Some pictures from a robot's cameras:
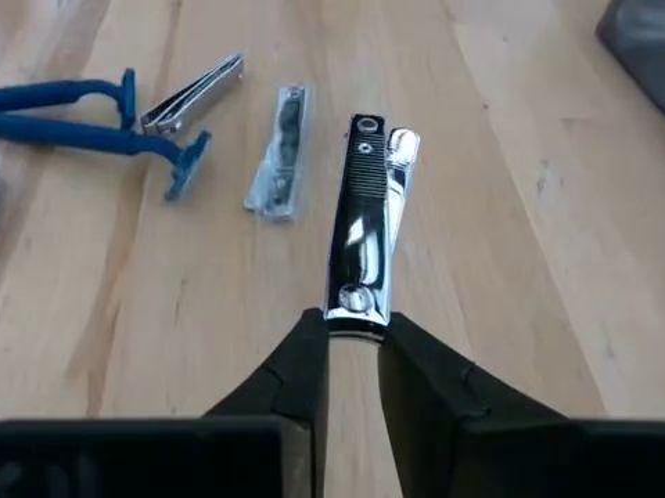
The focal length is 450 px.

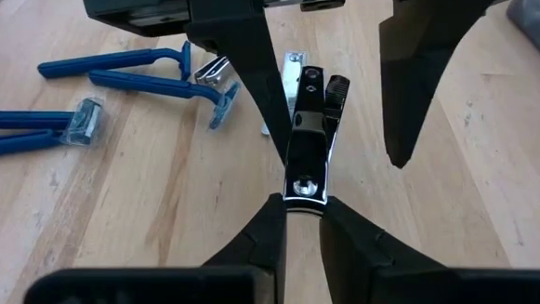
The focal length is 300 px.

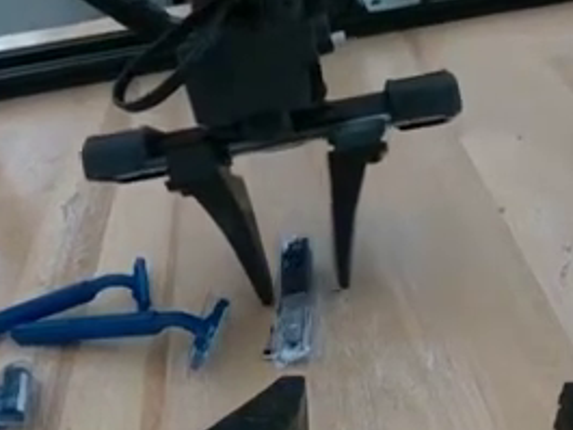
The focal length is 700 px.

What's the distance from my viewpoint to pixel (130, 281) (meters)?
0.384m
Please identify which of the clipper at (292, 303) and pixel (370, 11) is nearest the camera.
the clipper at (292, 303)
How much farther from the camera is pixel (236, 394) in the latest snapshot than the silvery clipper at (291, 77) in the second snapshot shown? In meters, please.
0.094m
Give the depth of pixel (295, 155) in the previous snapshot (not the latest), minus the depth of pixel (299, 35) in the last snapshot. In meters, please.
-0.179m
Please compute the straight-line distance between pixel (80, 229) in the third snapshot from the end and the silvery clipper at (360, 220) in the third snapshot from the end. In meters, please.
0.139m
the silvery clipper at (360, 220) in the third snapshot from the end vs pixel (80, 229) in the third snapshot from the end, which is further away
pixel (80, 229) in the third snapshot from the end
